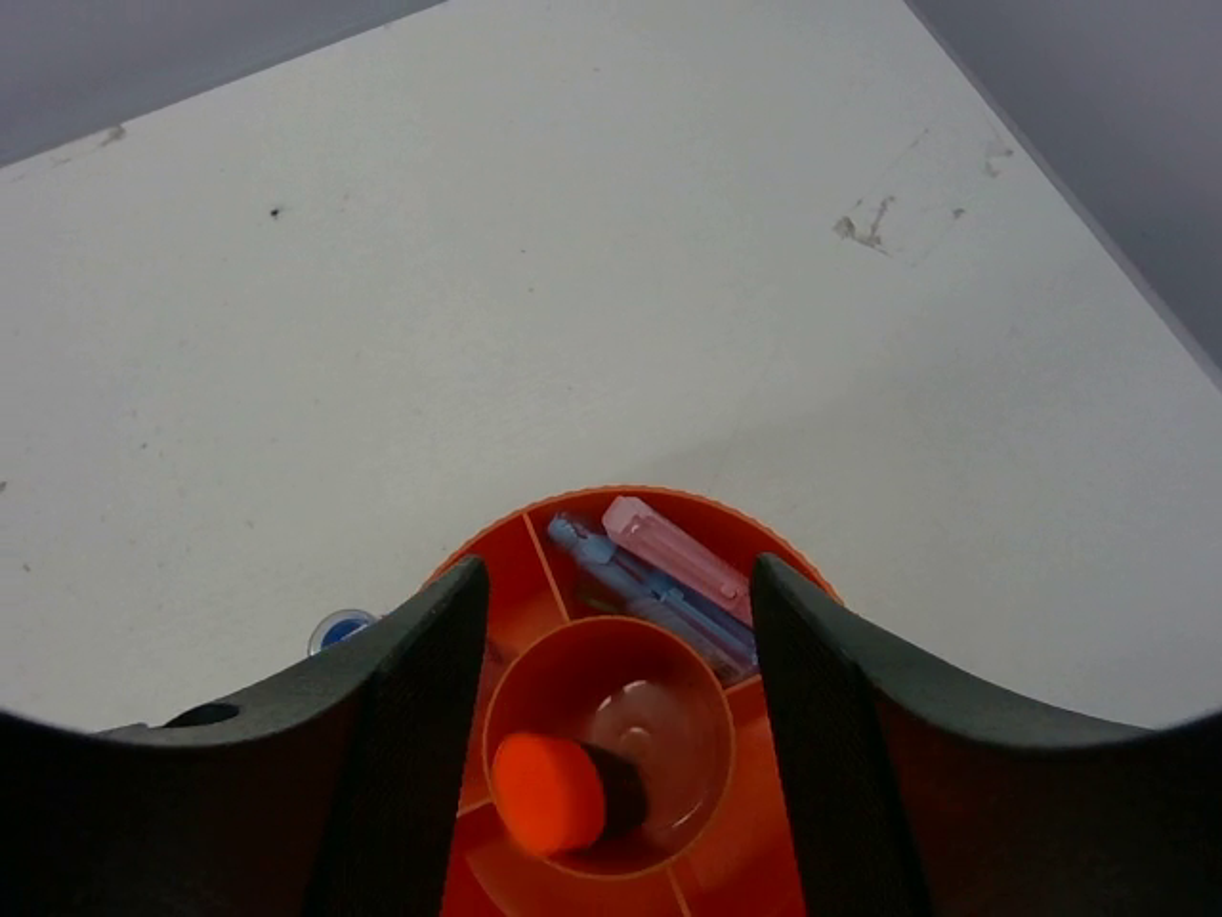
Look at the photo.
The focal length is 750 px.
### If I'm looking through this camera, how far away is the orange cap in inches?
Maybe 7.2 inches.

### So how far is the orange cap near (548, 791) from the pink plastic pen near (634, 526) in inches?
They're about 2.9 inches apart.

